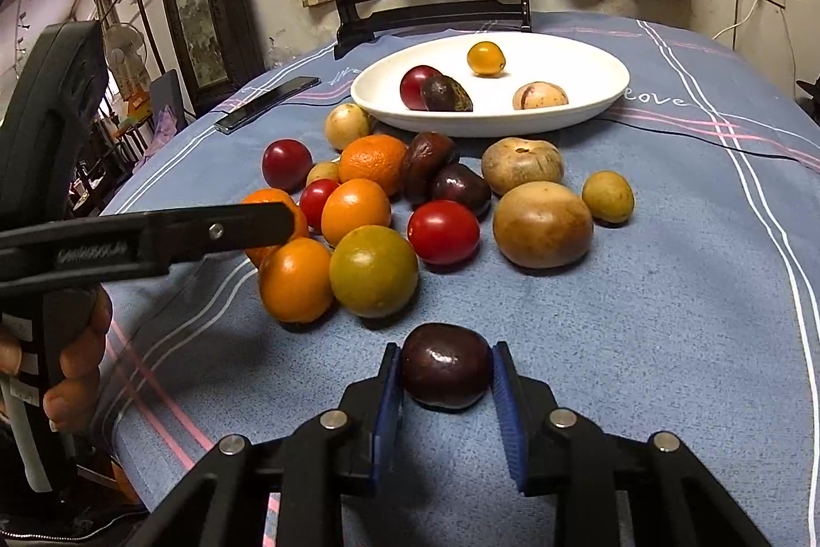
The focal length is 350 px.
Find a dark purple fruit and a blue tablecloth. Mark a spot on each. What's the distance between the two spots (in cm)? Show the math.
Dark purple fruit: at (446, 373), depth ≈ 10.3 cm
Blue tablecloth: at (681, 319), depth ≈ 12.4 cm
Offset in the image plane ≈ 10.0 cm
Depth offset = 12.4 - 10.3 = 2.1 cm
Distance = sqrt(offset in the image plane^2 + depth offset^2) = sqrt(10.0^2 + 2.1^2) = 10.2 cm
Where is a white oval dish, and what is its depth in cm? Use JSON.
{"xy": [595, 81], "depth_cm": 27.3}
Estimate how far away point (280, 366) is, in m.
0.135
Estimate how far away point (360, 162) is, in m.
0.189
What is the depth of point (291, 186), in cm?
23.1
